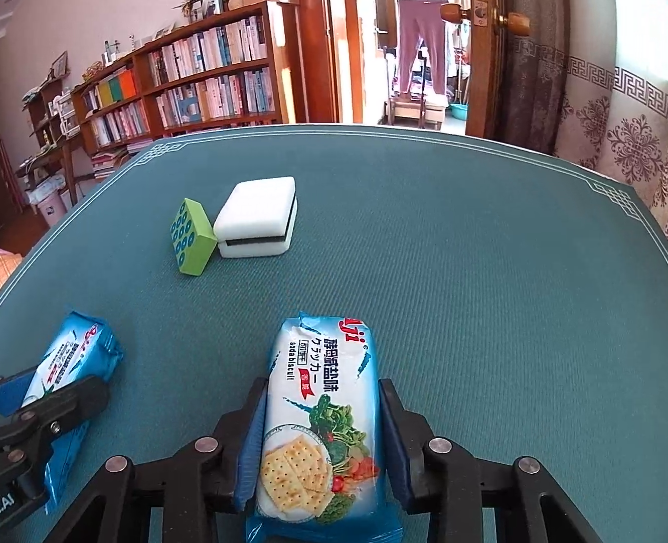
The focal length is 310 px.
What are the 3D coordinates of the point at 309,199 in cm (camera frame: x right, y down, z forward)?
(-1.9, -5.8, 24.2)

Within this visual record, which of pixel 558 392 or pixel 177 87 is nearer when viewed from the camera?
pixel 558 392

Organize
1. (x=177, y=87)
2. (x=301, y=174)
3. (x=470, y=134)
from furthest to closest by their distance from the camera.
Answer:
(x=177, y=87), (x=470, y=134), (x=301, y=174)

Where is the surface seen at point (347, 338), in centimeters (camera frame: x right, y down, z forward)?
(0.5, 2.6, 11.7)

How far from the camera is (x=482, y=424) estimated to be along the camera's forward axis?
0.110 meters

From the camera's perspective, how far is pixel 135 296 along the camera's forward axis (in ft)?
0.588

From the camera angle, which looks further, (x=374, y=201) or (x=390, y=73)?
(x=390, y=73)

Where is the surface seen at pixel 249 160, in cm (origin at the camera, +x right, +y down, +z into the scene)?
(-9.1, -12.3, 31.6)

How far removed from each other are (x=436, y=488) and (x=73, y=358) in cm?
15.7

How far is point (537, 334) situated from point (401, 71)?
8.784ft

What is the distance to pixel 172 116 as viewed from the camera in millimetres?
1322

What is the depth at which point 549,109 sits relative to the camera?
58.3cm

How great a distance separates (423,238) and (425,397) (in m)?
0.110

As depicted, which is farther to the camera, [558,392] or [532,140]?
[532,140]

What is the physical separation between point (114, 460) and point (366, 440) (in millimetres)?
76

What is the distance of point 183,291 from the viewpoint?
17.8cm

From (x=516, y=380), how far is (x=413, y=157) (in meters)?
0.237

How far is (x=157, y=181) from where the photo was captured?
317 mm

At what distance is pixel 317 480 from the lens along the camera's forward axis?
75 millimetres

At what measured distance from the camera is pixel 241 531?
0.269ft

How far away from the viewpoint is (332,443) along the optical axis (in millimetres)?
85

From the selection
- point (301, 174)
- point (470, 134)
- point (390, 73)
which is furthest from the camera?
point (390, 73)

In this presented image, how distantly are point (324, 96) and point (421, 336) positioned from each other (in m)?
1.393
